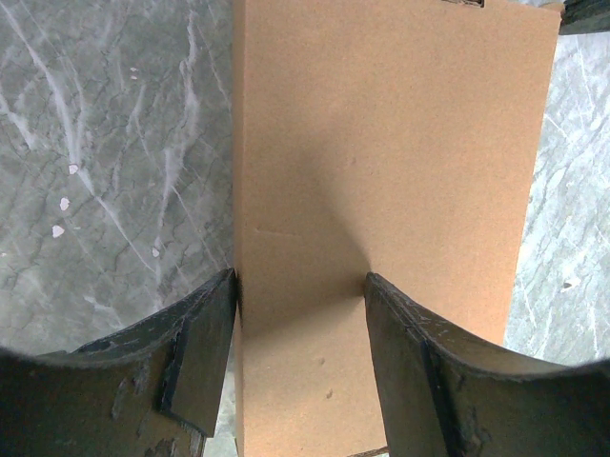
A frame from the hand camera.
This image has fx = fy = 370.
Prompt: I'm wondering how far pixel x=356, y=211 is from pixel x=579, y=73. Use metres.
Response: about 0.165 meters

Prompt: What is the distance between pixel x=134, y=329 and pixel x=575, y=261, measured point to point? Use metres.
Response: about 0.262 meters

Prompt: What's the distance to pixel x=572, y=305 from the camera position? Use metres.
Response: about 0.247 meters

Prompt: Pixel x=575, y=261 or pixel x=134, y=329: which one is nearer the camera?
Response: pixel x=134, y=329

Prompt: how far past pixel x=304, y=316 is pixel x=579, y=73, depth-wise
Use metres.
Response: about 0.058 meters

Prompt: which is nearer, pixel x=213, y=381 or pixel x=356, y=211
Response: pixel x=213, y=381

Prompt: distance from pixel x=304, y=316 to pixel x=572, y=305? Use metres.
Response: about 0.207 meters

